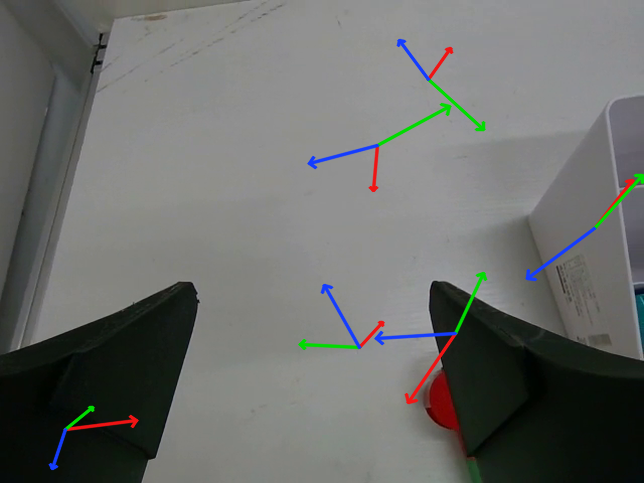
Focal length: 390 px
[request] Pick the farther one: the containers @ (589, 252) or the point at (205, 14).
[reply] The point at (205, 14).
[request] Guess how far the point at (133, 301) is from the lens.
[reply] Around 346 millimeters.
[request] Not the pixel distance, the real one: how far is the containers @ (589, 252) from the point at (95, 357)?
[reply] Around 282 millimeters.
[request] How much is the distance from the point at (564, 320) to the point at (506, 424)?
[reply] Around 261 millimeters.
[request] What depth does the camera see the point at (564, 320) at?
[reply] Around 304 millimeters.
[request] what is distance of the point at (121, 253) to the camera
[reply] Around 366 millimeters.
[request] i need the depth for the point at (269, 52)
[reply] Around 454 millimeters.
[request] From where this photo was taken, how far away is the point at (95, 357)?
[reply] Around 86 millimeters.
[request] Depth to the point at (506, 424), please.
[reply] Around 88 millimeters.
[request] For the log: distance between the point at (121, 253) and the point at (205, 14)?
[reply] Around 327 millimeters.
